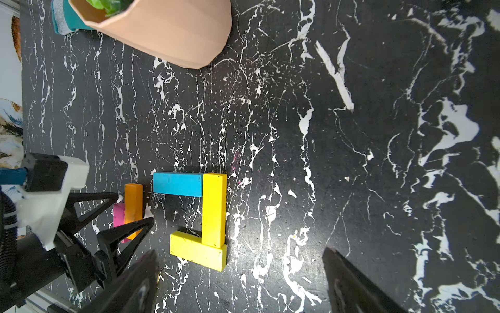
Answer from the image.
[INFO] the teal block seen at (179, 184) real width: 30 mm
